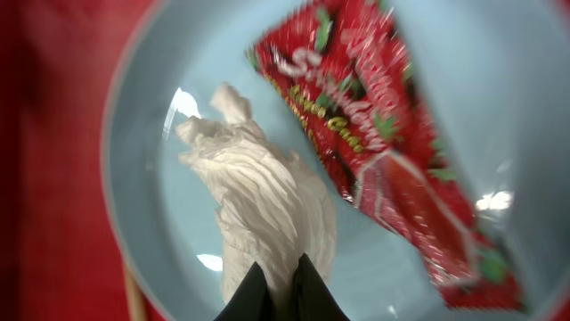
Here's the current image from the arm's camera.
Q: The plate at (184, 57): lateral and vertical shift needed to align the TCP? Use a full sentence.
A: Lining the jaws up with the plate at (184, 57) requires a translation of 42 millimetres left and 60 millimetres up.
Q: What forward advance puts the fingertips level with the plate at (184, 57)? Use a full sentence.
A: Counting only the direction the gripper points, the plate at (184, 57) is ahead of the jaw tips by 58 millimetres.
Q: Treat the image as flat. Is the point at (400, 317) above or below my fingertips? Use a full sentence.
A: In the image, the point at (400, 317) is below the fingertips.
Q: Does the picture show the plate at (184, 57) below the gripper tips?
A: No.
